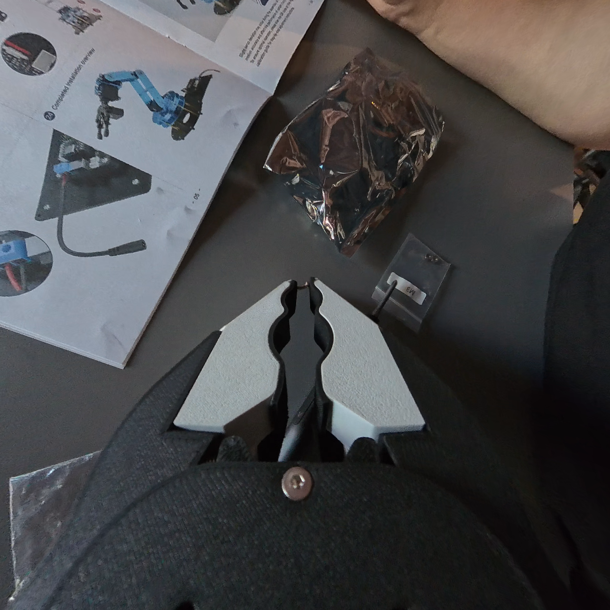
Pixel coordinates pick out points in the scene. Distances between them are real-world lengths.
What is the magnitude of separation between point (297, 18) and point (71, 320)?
0.273 metres

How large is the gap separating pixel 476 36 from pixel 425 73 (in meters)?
0.039

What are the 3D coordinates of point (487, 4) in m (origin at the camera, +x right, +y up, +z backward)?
(0.138, 0.227, -0.193)

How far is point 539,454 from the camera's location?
180 mm

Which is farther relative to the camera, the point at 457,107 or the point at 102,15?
the point at 457,107

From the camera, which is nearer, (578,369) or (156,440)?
(156,440)

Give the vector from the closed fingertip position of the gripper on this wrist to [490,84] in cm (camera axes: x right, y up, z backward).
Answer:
(16.9, 18.7, -8.1)

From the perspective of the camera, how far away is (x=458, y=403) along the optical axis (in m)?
0.069

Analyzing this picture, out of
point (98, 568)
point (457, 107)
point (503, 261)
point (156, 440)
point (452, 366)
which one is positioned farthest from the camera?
point (457, 107)

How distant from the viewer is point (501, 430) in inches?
6.96

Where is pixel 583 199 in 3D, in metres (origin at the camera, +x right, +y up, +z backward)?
(1.711, 0.648, -1.571)

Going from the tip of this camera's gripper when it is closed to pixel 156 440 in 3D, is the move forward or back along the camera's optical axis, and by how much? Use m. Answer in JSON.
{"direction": "back", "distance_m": 0.091}

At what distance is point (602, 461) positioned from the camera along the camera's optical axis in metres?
0.161

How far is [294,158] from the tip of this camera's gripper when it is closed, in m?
0.074

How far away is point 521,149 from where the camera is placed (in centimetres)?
23.8

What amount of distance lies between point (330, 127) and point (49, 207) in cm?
16.7

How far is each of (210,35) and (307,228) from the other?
0.155 metres

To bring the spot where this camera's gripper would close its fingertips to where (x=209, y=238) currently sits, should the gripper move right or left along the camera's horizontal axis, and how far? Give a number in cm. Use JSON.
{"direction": "left", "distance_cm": 5.8}

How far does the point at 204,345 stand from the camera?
0.294 ft

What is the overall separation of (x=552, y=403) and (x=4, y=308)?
34.7cm

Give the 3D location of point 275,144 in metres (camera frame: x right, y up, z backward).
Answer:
(-0.017, 0.095, -0.151)

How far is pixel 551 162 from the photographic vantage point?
244 millimetres

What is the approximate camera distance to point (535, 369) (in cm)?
19.3

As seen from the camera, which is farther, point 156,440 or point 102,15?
point 102,15

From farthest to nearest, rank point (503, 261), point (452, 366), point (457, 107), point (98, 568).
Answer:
1. point (457, 107)
2. point (503, 261)
3. point (452, 366)
4. point (98, 568)

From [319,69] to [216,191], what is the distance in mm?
140

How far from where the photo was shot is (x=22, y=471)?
0.383 feet
